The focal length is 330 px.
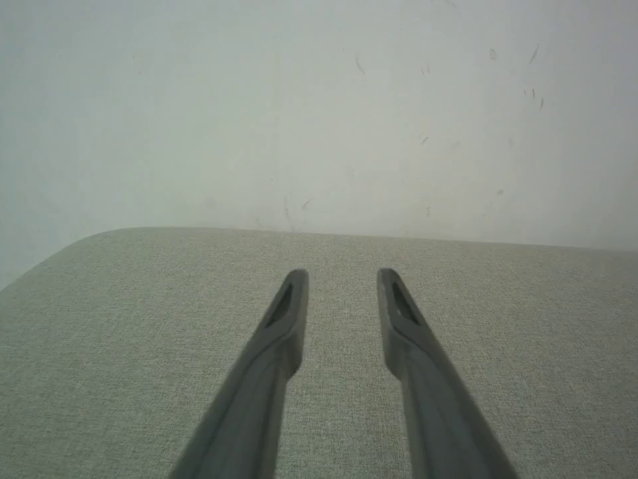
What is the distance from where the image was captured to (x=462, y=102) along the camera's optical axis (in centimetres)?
49.7

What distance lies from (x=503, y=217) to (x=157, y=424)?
0.600 meters

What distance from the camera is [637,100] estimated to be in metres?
0.459

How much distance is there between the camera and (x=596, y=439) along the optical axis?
194 millimetres

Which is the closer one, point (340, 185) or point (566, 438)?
point (566, 438)

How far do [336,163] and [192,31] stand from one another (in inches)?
11.57

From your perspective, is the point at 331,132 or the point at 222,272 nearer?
the point at 222,272

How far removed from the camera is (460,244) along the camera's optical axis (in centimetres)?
44.5

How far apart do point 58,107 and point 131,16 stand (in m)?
0.206

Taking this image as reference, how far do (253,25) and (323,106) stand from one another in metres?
0.152

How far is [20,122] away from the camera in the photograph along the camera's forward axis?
59.5 centimetres

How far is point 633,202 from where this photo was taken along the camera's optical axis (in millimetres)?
541

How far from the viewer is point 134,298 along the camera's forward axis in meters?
0.340

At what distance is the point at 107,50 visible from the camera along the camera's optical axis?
0.523m

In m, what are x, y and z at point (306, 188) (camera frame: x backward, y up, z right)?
(-0.602, 0.092, -0.023)

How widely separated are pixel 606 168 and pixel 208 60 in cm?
69.4

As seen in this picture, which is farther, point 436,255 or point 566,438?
point 436,255

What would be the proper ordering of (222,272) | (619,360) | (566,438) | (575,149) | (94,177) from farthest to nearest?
(94,177), (575,149), (222,272), (619,360), (566,438)

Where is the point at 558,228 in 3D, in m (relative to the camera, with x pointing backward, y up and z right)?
(-0.583, 0.020, 0.461)

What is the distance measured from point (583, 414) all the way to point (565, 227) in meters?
0.493

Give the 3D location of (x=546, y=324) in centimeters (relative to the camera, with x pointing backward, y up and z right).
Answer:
(-28.3, -8.0, 21.1)

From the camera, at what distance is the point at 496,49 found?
1.494 ft

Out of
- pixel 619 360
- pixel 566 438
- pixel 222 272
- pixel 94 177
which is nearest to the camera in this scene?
pixel 566 438
